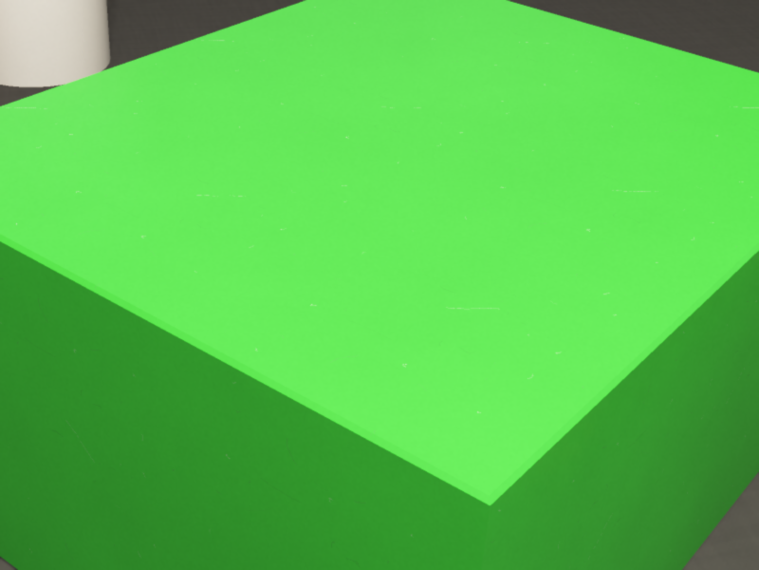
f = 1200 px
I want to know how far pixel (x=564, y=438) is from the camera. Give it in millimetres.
176 mm.
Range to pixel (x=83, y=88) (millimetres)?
270 mm.
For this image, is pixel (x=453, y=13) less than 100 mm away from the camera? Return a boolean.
False
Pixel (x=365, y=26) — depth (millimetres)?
315 mm.
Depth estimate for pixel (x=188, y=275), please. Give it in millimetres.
205 mm.
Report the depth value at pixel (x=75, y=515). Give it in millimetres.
237 mm.
